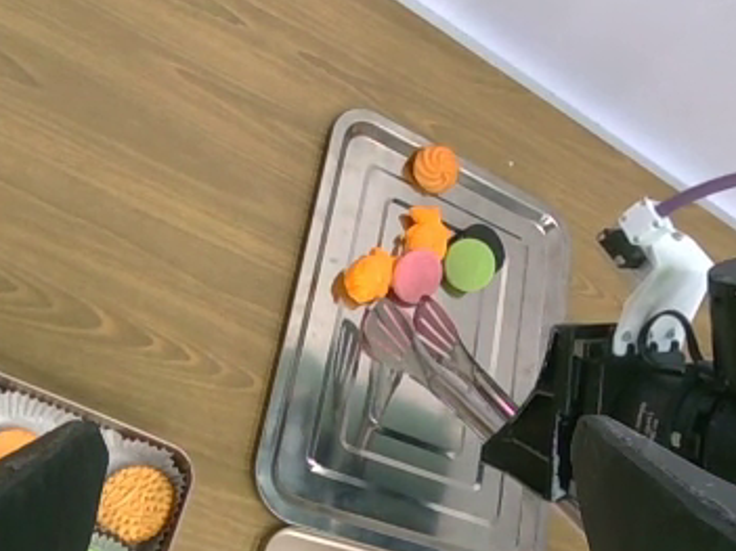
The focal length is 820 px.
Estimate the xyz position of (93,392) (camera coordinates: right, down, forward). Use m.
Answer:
(-0.176, 0.075, 0.515)

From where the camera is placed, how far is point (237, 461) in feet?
1.805

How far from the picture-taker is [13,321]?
1.657ft

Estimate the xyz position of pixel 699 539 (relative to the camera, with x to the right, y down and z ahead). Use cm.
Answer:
(3.9, 3.1, 9.5)

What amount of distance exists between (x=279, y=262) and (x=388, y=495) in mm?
193

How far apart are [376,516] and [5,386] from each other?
274 mm

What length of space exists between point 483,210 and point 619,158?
219 millimetres

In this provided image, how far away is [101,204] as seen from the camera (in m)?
0.562

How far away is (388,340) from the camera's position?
1.928 feet

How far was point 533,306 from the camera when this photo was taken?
2.426 feet

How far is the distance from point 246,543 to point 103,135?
301 millimetres

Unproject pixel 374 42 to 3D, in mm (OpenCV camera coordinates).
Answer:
(5, -206, 747)

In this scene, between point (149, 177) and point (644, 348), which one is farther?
point (149, 177)

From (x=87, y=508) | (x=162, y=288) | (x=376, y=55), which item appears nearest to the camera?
(x=87, y=508)

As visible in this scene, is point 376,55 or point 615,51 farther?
point 615,51

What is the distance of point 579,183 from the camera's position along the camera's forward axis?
0.831m

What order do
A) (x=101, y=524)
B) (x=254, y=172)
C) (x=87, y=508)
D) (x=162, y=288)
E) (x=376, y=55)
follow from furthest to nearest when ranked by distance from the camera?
(x=376, y=55), (x=254, y=172), (x=162, y=288), (x=101, y=524), (x=87, y=508)

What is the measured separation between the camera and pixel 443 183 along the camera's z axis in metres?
0.715

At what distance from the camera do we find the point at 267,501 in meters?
0.544

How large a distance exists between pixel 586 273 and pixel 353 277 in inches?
10.57

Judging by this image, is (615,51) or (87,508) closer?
(87,508)

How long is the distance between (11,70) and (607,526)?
0.545 m

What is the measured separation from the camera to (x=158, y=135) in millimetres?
602
